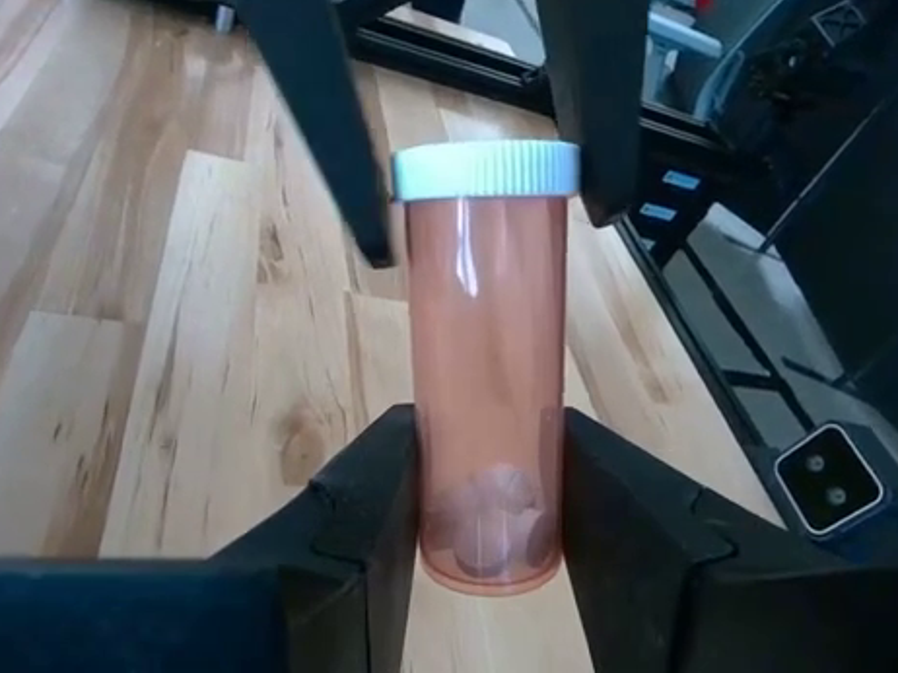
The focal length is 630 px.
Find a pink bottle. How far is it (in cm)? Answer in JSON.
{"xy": [483, 189], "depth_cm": 8.1}
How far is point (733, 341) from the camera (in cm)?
221.2
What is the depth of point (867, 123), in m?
2.43
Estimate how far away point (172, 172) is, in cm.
34.5
